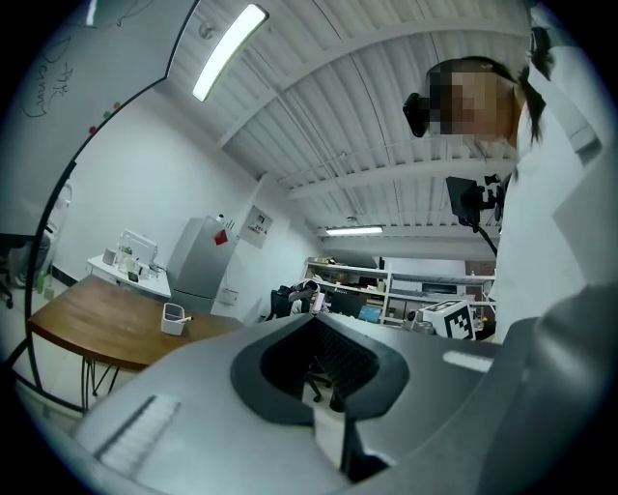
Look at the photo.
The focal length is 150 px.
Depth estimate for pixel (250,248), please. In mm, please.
About 2262 millimetres from the camera.
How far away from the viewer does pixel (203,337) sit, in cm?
Looks like 50.9 centimetres.
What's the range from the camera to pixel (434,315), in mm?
The depth is 167 millimetres.
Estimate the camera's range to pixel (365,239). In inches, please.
I'd estimate 148.0 inches.
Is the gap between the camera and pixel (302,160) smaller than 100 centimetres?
No.
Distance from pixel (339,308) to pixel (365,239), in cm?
That's roughly 209.9 centimetres.
